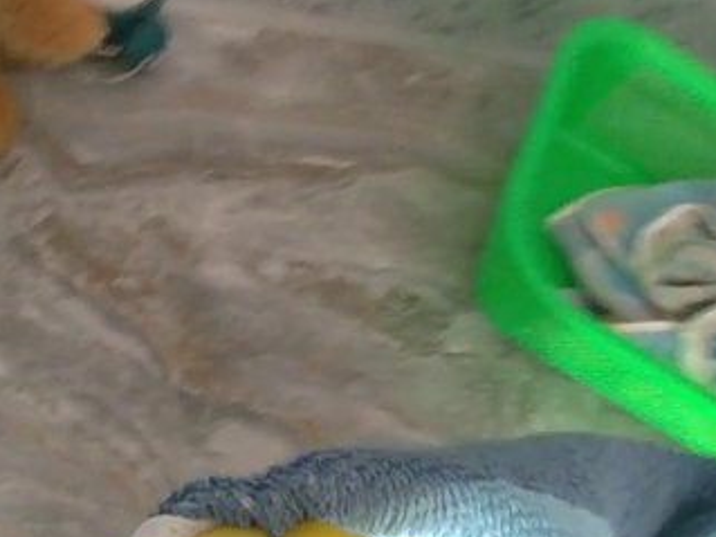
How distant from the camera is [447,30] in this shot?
72.3 cm

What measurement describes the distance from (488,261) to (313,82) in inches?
7.19

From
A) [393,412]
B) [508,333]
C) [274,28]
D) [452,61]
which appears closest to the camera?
[393,412]

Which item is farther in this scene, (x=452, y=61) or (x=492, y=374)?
(x=452, y=61)

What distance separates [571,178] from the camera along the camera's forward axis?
69.8 cm

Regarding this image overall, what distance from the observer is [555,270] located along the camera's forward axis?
2.134 ft

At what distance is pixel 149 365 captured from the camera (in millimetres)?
498

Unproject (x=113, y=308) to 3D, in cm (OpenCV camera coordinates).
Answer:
(-14.2, 2.3, 50.2)

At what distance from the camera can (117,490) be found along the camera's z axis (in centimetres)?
46.3

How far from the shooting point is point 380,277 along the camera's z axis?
592mm

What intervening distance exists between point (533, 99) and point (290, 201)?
0.249 meters

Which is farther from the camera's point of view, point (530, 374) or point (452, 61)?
point (452, 61)

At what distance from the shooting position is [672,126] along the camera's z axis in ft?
2.271

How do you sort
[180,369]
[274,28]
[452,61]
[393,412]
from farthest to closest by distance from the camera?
[452,61]
[274,28]
[393,412]
[180,369]

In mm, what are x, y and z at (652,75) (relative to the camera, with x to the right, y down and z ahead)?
(213, -142, 666)

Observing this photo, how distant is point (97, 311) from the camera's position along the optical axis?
19.57 inches

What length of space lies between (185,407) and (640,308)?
31.4 centimetres

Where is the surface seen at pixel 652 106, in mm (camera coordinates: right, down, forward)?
(219, -122, 685)

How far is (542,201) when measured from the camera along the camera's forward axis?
675mm

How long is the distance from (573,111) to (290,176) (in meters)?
0.239

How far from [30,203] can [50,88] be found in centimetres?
8.3

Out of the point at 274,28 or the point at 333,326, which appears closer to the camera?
the point at 333,326

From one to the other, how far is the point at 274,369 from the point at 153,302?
83mm
